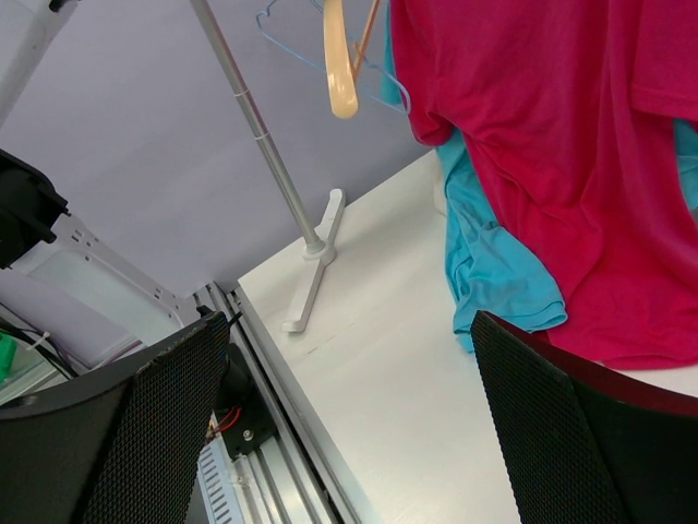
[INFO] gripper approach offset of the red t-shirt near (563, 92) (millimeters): 364
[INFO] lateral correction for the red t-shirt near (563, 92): right
